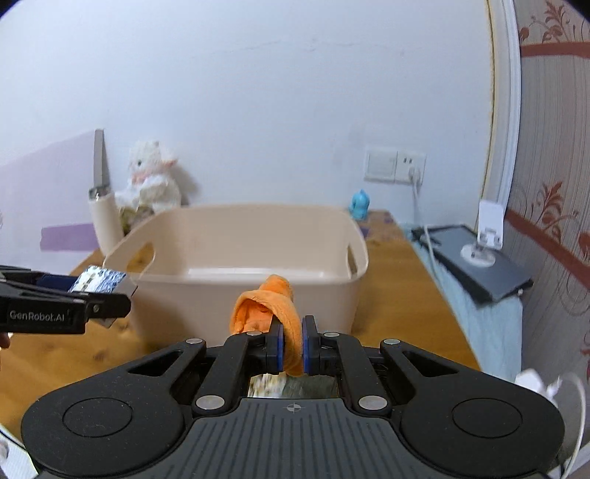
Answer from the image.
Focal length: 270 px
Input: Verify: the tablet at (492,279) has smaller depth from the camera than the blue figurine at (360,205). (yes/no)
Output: Yes
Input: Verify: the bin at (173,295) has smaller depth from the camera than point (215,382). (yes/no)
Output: No
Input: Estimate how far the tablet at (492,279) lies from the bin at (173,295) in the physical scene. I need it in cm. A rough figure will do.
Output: About 61 cm.
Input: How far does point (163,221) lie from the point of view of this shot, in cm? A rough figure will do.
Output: Depth: 40 cm.
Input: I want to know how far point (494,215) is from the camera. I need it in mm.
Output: 511 mm or so.
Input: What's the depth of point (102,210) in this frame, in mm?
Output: 458 mm or so.
